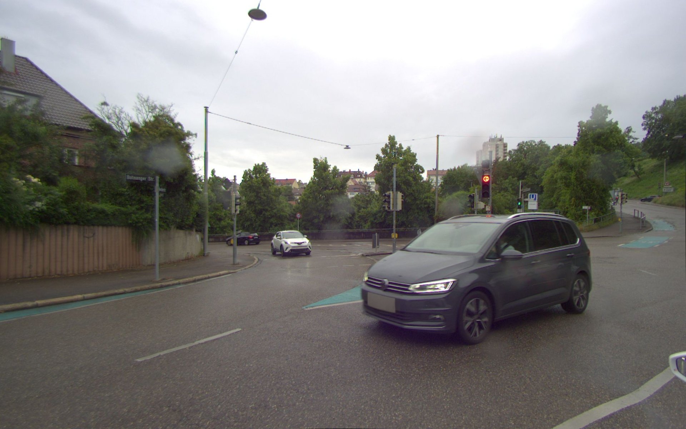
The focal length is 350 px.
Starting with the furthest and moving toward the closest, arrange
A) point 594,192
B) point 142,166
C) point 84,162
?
point 594,192
point 84,162
point 142,166

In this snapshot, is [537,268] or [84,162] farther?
[84,162]

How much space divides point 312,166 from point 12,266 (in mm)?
33249

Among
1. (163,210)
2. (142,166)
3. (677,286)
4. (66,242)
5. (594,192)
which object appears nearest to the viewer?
(677,286)

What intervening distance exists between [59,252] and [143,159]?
13.6 ft

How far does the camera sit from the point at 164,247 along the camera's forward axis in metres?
16.0

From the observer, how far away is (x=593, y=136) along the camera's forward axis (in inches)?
1385

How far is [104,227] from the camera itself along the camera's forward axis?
500 inches

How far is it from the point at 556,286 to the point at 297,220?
3882cm

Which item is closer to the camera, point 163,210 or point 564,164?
point 163,210

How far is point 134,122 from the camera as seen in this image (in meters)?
13.6

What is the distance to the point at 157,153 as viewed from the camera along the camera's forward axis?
13981mm

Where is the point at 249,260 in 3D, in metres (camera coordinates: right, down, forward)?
(-4.78, 2.08, 17.56)

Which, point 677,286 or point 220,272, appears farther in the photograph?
point 220,272

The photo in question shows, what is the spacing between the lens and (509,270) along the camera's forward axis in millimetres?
4919

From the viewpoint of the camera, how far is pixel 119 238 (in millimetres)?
13377

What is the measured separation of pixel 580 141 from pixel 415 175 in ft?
61.4

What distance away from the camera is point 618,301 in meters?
6.71

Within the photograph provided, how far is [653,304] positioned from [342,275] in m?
7.29

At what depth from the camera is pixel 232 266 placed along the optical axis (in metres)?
14.2

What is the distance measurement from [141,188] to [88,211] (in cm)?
231

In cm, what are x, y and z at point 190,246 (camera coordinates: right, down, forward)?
(-845, 157, 1918)

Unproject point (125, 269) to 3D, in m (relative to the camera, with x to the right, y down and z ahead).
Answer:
(-7.77, 1.78, 12.40)
